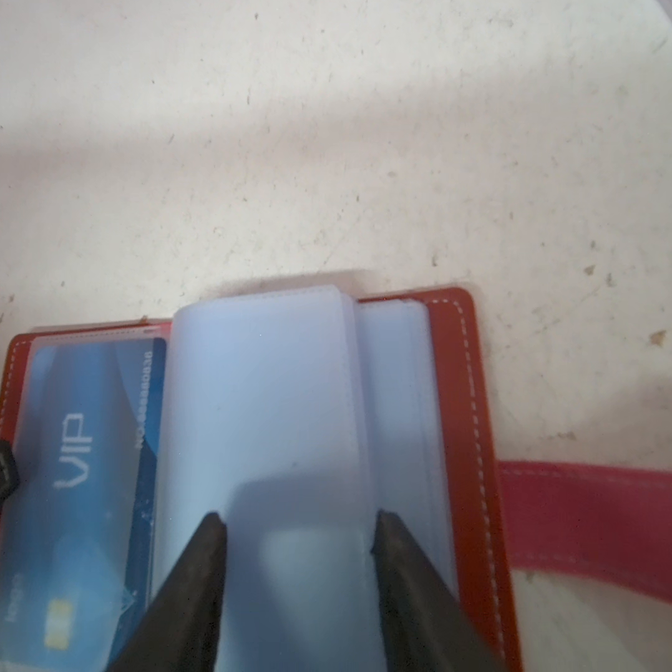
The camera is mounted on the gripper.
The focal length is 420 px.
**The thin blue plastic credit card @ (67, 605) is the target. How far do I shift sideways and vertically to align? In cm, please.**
Left by 6.2 centimeters, down by 3.7 centimeters

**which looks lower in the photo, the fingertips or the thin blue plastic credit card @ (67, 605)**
The thin blue plastic credit card @ (67, 605)

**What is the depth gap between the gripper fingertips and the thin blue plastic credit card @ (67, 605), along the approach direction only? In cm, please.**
About 0.7 centimeters

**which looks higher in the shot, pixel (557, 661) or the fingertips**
The fingertips

